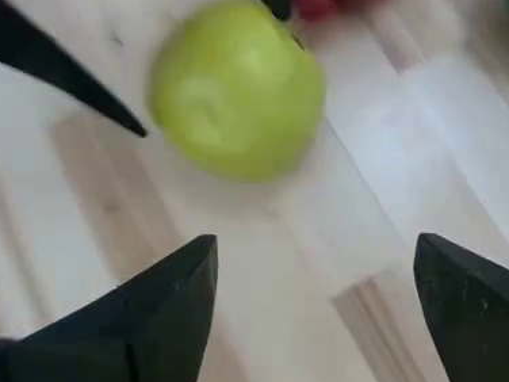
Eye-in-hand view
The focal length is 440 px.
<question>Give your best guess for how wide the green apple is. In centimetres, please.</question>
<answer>7.1 centimetres</answer>
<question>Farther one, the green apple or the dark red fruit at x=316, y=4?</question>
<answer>the dark red fruit</answer>
